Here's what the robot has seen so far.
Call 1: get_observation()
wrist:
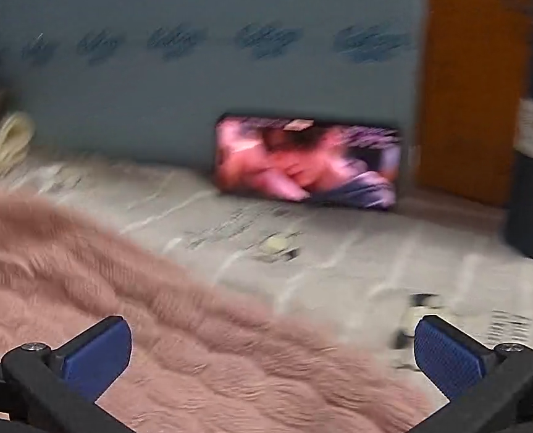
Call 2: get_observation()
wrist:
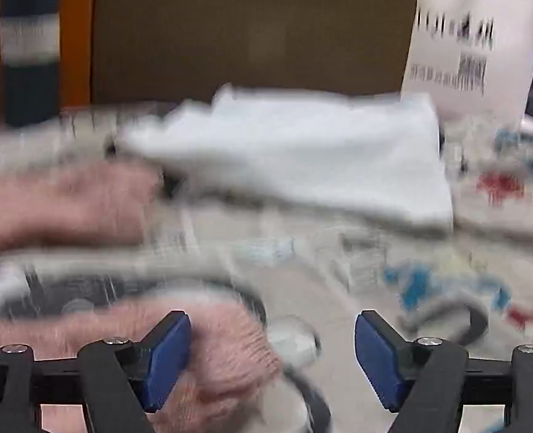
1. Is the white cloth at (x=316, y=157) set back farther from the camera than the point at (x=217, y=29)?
No
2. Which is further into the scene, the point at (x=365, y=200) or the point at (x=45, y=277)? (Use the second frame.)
The point at (x=365, y=200)
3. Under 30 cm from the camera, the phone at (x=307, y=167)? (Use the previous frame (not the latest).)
No
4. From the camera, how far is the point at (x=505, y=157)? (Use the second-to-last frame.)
Around 36.5 cm
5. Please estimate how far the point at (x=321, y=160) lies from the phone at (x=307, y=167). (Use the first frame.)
Around 1.3 cm
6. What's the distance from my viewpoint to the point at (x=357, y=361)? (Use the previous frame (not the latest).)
Around 19.7 cm
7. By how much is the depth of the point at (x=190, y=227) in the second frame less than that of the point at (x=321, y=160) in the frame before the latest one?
11.1 cm
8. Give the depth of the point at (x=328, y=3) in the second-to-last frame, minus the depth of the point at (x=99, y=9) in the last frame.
-13.3 cm
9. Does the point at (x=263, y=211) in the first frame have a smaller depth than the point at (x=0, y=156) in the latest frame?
No
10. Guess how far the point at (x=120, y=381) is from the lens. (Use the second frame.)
Around 7.7 cm
